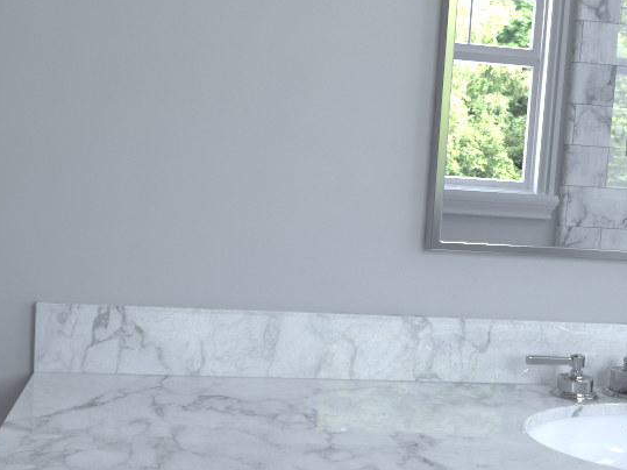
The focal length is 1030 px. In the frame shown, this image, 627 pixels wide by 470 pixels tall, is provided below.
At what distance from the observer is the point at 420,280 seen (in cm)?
171

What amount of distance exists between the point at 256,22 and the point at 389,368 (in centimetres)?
60

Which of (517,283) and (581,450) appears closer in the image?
(581,450)

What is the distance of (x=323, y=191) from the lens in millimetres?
1680

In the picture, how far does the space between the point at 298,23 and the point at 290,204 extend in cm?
29

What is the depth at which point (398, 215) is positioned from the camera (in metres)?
1.70

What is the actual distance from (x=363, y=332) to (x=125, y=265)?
1.30ft

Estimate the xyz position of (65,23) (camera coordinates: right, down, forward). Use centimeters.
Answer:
(-38, -32, 161)

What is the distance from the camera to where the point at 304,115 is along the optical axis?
1.67 m

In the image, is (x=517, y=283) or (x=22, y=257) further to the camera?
(x=517, y=283)

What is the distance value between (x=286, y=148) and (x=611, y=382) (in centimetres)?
66

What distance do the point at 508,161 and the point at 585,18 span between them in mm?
266

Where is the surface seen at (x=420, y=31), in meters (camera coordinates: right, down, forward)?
(0.17, -0.33, 1.68)

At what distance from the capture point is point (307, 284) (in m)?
1.69

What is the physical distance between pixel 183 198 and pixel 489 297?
54 centimetres

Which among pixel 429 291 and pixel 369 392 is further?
pixel 429 291

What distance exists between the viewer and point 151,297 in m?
1.66

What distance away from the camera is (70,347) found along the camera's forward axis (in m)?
1.63

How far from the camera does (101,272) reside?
1.65 m

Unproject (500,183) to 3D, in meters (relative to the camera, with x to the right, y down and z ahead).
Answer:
(0.31, -0.09, 1.69)

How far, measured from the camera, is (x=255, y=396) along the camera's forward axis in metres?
1.55
